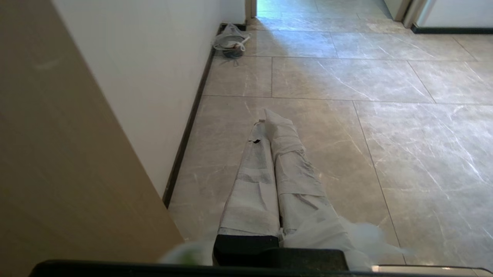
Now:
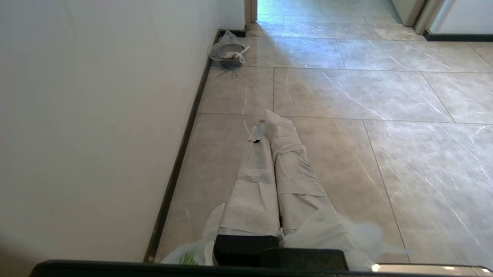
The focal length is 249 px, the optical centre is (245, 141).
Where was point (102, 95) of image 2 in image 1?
[131, 58]
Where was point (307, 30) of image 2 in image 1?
[304, 24]
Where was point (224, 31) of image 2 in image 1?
[226, 25]
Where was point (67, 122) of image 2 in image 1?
[108, 72]
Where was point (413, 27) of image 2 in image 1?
[402, 21]
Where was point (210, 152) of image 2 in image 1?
[214, 127]
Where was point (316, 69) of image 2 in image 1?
[311, 58]
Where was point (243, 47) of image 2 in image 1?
[244, 37]
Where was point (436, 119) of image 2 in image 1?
[419, 99]
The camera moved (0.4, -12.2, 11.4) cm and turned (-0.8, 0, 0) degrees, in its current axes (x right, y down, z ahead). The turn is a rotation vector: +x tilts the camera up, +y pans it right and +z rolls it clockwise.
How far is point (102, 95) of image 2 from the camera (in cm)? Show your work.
Match in image 1: (131, 58)
Lens distortion: small
Without the rotation = (131, 58) rotated by (0.8, 0, 0) degrees = (130, 54)
Parallax in y = 54 − 95 = -41 px
Pixels from centre = 54 − 141 = -87 px
Depth = (focal length × move down − pixels from centre × move ahead) / parallax = (249 × (-12.2) − (-87) × 11.4) / (-41) = (-3037.8 − (-991.8)) / (-41) = -2046 / (-41) = 49.9 cm
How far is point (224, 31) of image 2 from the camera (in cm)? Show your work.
Match in image 1: (226, 25)
Lens distortion: small
Without the rotation = (226, 25) rotated by (0.8, 0, 0) degrees = (226, 21)
Parallax in y = 21 − 31 = -10 px
Pixels from centre = 21 − 141 = -120 px
Depth = (focal length × move down − pixels from centre × move ahead) / parallax = (249 × (-12.2) − (-120) × 11.4) / (-10) = (-3037.8 − (-1368)) / (-10) = -1669.8 / (-10) = 167.0 cm
